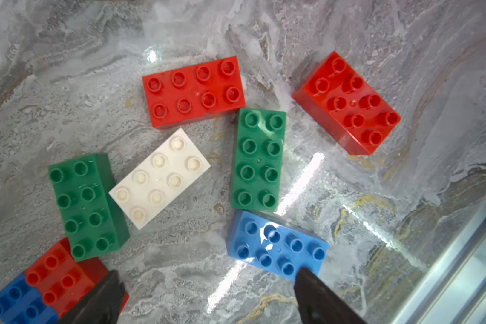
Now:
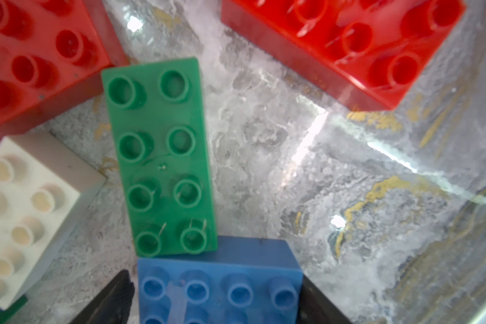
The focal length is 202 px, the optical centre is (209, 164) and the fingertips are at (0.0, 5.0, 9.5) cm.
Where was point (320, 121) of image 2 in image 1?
[333, 156]
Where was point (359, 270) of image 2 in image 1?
[346, 249]
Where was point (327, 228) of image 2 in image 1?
[331, 219]
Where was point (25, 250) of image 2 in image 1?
[167, 191]
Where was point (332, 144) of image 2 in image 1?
[338, 170]
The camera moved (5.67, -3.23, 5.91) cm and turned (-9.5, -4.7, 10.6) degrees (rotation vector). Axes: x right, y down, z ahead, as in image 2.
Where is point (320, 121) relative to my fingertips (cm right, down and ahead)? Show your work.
Same point in image 1: (333, 156)
Lens distortion: small
Without the rotation = (333, 156) rotated by (9.5, 4.7, -10.6) degrees = (354, 94)
Shift in x = 354 - 320 = 34 px
Pixels from centre = 354 - 209 = 145 px
Depth = (focal length · move right - pixels from centre · move ahead) / shift = (202 · 5.67 - 145 · 5.91) / 34 = (1145.34 - 856.95) / 34 = 288.39 / 34 = 8.5 cm
Right of the camera = (x - centre x) · depth / focal length = (320 - 209) · 8.5 / 202 = 4.7 cm
Down from the camera = (y - centre y) · depth / focal length = (121 - 164) · 8.5 / 202 = -1.8 cm
Offset = (right, down, depth) - fingertips = (4.7, -1.8, 8.5) - (0.0, 5.0, 9.5) = (4.7, -6.8, -1.0) cm
Between the fingers? no
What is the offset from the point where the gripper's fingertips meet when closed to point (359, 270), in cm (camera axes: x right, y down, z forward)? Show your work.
Same point in image 1: (346, 249)
Lens distortion: small
Without the rotation = (346, 249) rotated by (9.5, 4.7, -10.6) degrees = (375, 188)
Shift in y = 188 - 270 = -82 px
Pixels from centre = 188 - 164 = 24 px
Depth = (focal length · move down - pixels from centre · move ahead) / shift = (202 · (-3.23) - 24 · 5.91) / (-82) = (-652.46 - 141.84) / (-82) = -794.3 / (-82) = 9.7 cm
Right of the camera ≈ 7.2 cm
Down from the camera ≈ 4.8 cm
Offset = (right, down, depth) - fingertips = (7.2, 4.8, 9.7) - (0.0, 5.0, 9.5) = (7.2, -0.2, 0.2) cm
Between the fingers? no
